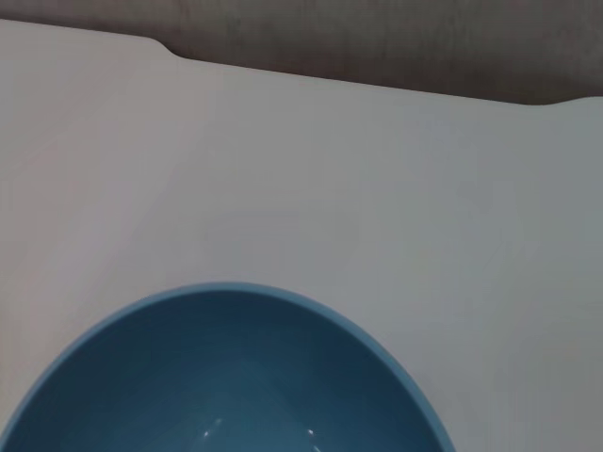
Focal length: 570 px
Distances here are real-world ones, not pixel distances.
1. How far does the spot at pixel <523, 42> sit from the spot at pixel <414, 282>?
22.4 cm
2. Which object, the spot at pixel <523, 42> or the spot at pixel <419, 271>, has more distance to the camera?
the spot at pixel <523, 42>
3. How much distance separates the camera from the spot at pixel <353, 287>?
34.8 cm
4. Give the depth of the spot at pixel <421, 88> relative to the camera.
50.8 cm
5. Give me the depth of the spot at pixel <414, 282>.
34.6 cm
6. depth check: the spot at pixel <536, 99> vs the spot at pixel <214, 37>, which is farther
the spot at pixel <214, 37>
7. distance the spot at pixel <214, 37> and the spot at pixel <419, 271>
33.0 cm
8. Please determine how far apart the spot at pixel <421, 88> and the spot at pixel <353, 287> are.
23.8 cm
